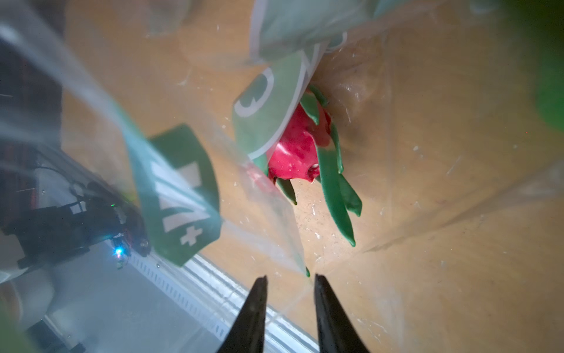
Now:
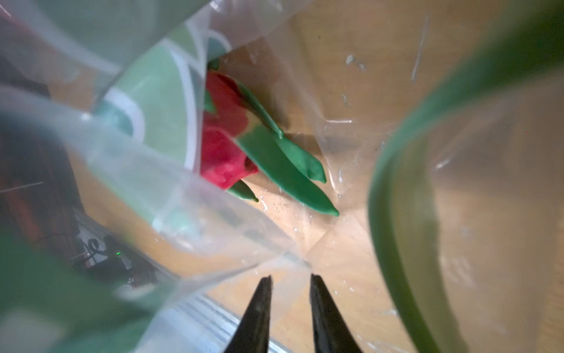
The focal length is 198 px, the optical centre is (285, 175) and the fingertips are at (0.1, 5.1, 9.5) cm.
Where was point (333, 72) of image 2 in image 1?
[403, 150]
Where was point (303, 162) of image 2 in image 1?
[347, 196]
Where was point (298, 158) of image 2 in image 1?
[345, 192]
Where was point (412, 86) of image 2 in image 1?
[446, 179]
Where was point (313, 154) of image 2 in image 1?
[358, 194]
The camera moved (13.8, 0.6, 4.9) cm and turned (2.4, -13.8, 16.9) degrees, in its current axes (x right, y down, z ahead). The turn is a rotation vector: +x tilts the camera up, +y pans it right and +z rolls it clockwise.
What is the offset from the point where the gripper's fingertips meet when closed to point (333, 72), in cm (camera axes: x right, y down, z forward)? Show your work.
Same point in image 1: (403, 150)
Lens distortion: small
Without the rotation = (403, 150) rotated by (-2.4, 13.8, -16.9) degrees = (463, 107)
Disparity in x = 463 − 333 = 130 px
Pixels from centre = 463 − 285 = 178 px
Depth = (focal length × move right − pixels from centre × move ahead) ÷ disparity = (198 × 13.8 − 178 × 4.9) ÷ 130 = (2732.4 − 872.2) ÷ 130 = 1860.2 ÷ 130 = 14.3 cm
Right of the camera ≈ 3.5 cm
Down from the camera ≈ -6.9 cm
Offset = (right, down, depth) − fingertips = (3.5, -6.9, 14.3) − (0.1, 5.1, 9.5) = (3.4, -12.0, 4.8) cm
Between the fingers? no
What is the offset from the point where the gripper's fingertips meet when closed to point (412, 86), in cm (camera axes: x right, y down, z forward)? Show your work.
Same point in image 1: (446, 179)
Lens distortion: small
Without the rotation = (446, 179) rotated by (-2.4, 13.8, -16.9) degrees = (538, 121)
Disparity in x = 538 − 412 = 126 px
Pixels from centre = 538 − 285 = 253 px
Depth = (focal length × move right − pixels from centre × move ahead) ÷ disparity = (198 × 13.8 − 253 × 4.9) ÷ 126 = (2732.4 − 1239.7) ÷ 126 = 1492.7 ÷ 126 = 11.8 cm
Right of the camera ≈ 7.6 cm
Down from the camera ≈ -5.0 cm
Offset = (right, down, depth) − fingertips = (7.6, -5.0, 11.8) − (0.1, 5.1, 9.5) = (7.5, -10.1, 2.3) cm
Between the fingers? no
